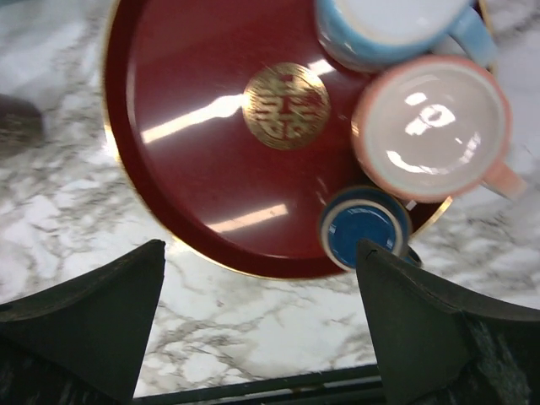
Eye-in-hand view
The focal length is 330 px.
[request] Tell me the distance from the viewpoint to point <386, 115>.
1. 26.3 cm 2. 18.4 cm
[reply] 2
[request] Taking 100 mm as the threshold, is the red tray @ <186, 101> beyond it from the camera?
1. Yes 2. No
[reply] 1
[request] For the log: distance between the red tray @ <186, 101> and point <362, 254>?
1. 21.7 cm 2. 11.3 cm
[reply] 1
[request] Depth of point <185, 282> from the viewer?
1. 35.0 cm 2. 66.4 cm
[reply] 1
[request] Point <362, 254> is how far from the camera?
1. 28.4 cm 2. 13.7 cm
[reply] 2
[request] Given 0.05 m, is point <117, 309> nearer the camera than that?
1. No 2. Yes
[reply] 1
